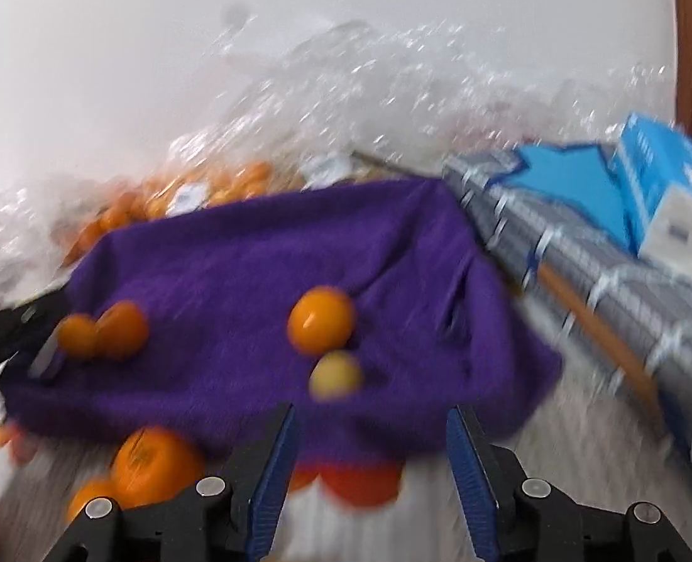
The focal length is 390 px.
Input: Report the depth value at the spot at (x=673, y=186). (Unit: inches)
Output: About 6.0 inches.
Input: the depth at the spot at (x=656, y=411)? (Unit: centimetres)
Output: The depth is 12.0 centimetres.
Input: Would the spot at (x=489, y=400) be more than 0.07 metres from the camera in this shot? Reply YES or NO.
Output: YES.
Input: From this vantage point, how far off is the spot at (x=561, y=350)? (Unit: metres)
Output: I'd say 0.180 metres.
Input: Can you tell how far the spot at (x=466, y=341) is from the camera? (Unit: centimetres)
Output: It's about 18.0 centimetres away.
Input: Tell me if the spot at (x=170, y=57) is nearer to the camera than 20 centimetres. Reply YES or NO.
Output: NO.
